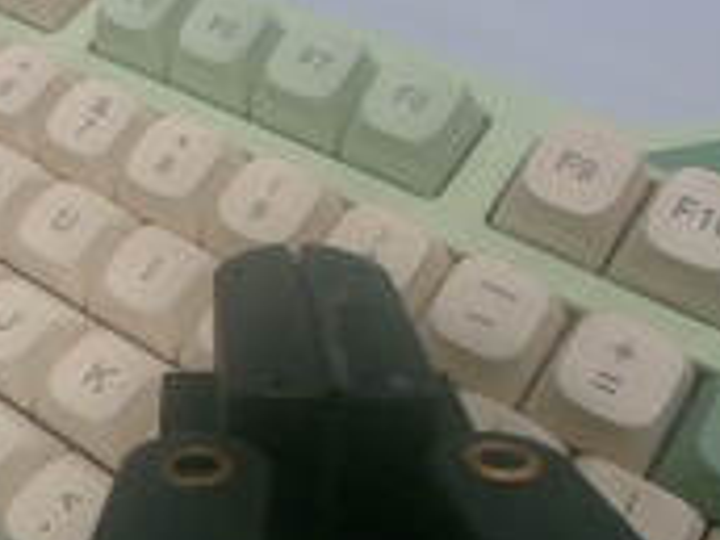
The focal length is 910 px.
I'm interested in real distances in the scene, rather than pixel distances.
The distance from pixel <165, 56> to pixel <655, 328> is 9.6 cm.
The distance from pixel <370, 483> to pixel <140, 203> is 8.8 cm.
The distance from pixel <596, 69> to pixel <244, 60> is 8.9 cm.
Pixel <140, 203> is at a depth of 14.9 cm.
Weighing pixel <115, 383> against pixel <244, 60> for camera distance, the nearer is pixel <115, 383>.
